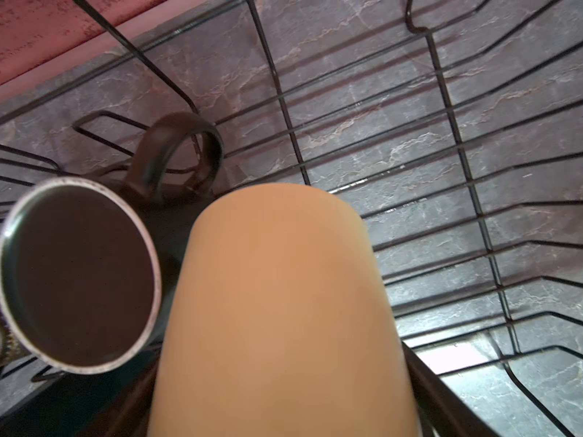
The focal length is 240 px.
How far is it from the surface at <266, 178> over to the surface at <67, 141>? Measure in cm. 19.9 cm.
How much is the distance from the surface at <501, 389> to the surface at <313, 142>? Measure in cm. 25.0 cm.
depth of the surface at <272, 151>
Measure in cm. 21.1 cm.
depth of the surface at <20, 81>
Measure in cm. 23.0 cm.
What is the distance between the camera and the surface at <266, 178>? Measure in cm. 21.3 cm.
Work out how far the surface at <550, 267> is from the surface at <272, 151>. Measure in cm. 23.8 cm.
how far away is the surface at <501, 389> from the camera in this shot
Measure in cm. 21.3 cm.
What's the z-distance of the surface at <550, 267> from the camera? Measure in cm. 20.1 cm.
